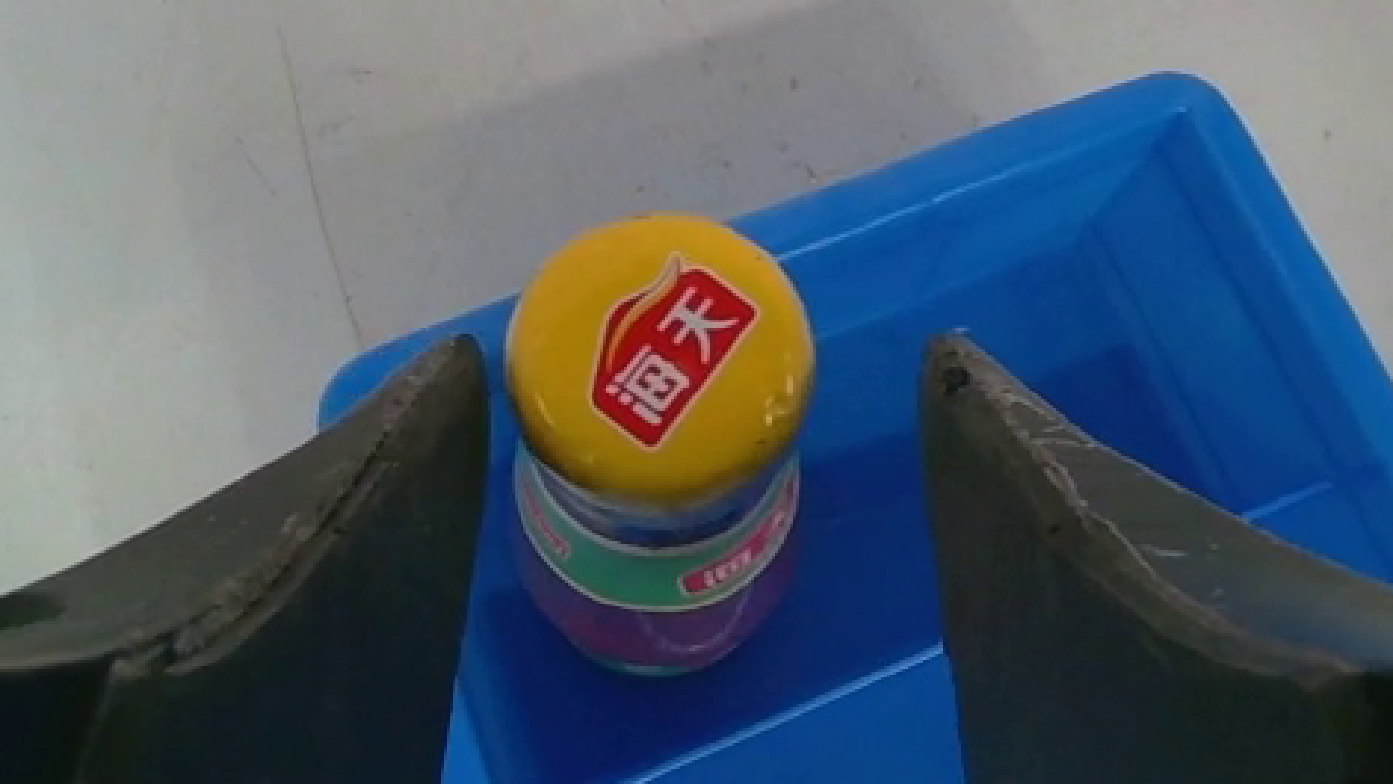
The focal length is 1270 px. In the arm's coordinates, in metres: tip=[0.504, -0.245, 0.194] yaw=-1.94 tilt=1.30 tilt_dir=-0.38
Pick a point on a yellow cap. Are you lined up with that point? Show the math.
Yellow cap: pixel (661, 335)
Going straight down, the gripper lands at: (702, 365)
Offset right in the image: about -0.006 m
Offset up in the image: about -0.002 m
Image right, in the arm's axes = (cos(yaw), sin(yaw)) = (cos(-1.94), sin(-1.94)) = (-0.361, -0.933)
Image up, in the arm's axes = (-sin(yaw), cos(yaw)) = (0.933, -0.361)
Move = offset right * image right + offset up * image up = -0.006 * (-0.361, -0.933) + (-0.002) * (0.933, -0.361) = (0.000, 0.006) m
Target = tip + move = (0.504, -0.245) + (0.000, 0.006) = (0.504, -0.239) m
Distance to move = sqrt(0.000^2 + 0.006^2) = 0.006 m
Lined up (within 0.02 m)? 0.006 < 0.02, so yes
